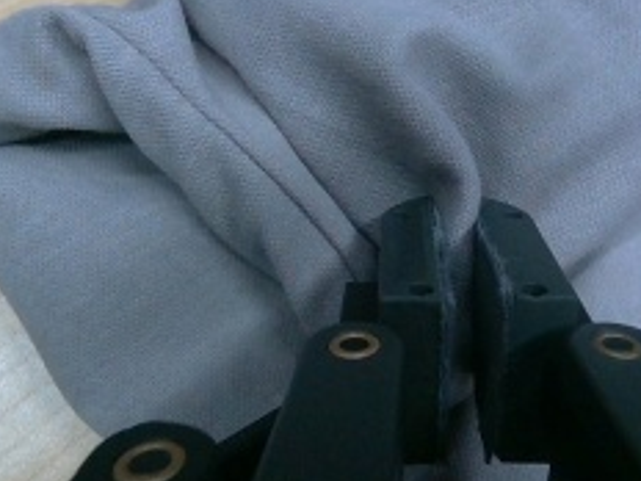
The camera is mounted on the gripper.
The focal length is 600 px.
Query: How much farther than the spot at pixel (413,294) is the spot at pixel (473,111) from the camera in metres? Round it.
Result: Around 0.02 metres.
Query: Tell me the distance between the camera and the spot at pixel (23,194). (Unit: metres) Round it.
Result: Around 0.10 metres.
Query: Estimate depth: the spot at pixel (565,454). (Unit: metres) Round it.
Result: Around 0.07 metres.
